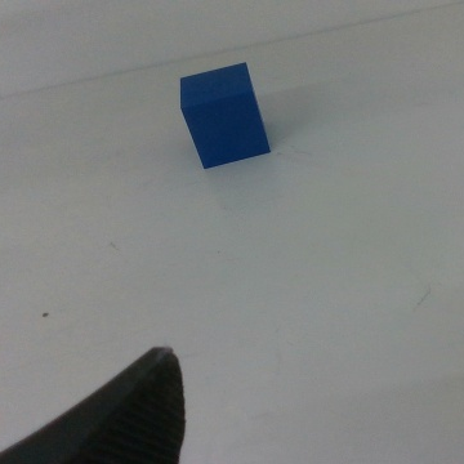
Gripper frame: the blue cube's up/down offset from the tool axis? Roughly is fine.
Up: 1cm.
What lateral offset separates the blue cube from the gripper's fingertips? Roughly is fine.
Left: 8cm.
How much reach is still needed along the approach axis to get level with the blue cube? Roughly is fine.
Approx. 31cm.
